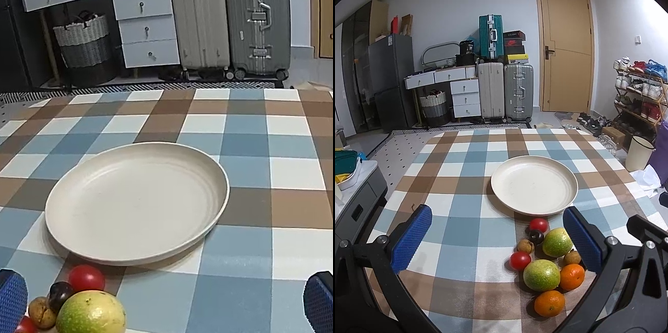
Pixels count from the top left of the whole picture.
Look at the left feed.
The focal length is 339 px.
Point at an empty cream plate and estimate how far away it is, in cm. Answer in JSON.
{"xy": [137, 202], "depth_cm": 38.5}
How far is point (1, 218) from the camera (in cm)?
39.6
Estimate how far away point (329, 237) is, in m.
0.309
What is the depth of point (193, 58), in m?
2.048
